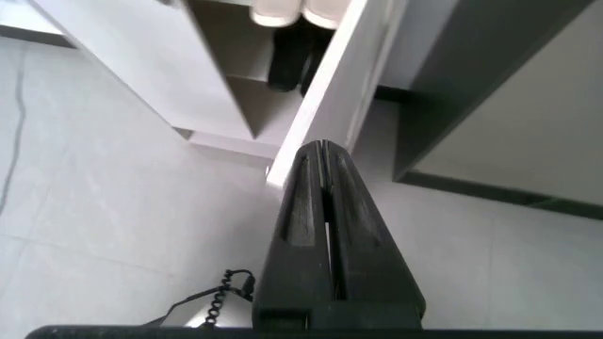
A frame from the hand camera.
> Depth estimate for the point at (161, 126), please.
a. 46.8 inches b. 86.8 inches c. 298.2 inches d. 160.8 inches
a.
